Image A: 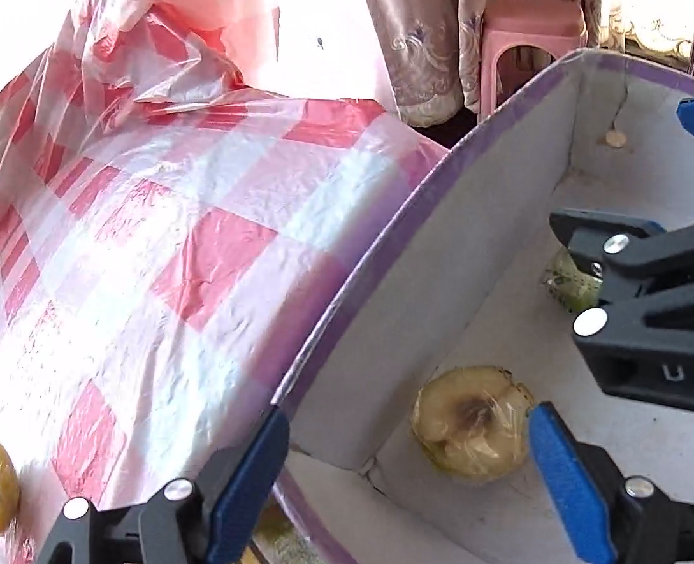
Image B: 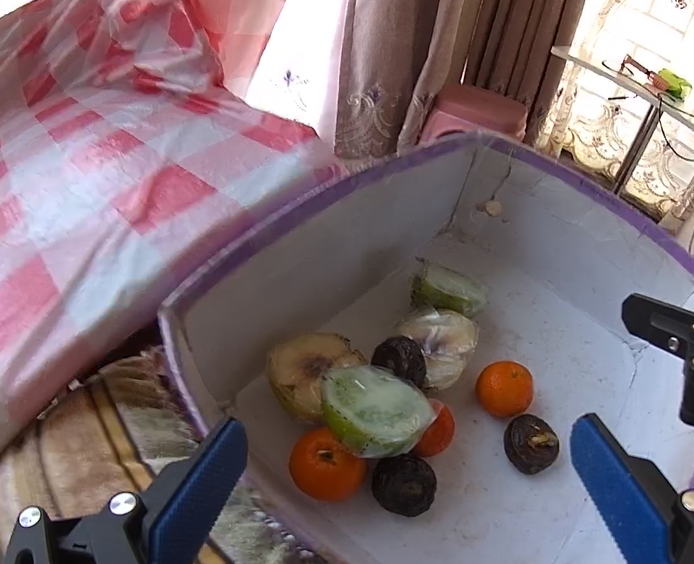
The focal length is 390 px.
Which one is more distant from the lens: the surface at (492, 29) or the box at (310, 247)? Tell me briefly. Looks like the surface at (492, 29).
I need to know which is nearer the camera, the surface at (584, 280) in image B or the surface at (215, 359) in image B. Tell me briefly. Going with the surface at (215, 359) in image B.
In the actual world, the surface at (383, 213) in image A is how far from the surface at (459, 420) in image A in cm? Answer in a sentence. The distance is about 10.3 centimetres.
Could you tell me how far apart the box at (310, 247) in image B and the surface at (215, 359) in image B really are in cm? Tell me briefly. Around 8.9 centimetres.
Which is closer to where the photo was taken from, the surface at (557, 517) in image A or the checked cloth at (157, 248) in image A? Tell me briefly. Going with the surface at (557, 517) in image A.
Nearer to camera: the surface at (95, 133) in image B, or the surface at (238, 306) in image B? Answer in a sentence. That's the surface at (238, 306) in image B.
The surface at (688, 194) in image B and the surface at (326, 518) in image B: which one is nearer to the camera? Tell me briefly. The surface at (326, 518) in image B, it seems.
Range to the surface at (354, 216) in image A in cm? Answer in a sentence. I'd say 16.0 centimetres.
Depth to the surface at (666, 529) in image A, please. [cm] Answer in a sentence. It's roughly 4.2 centimetres from the lens.
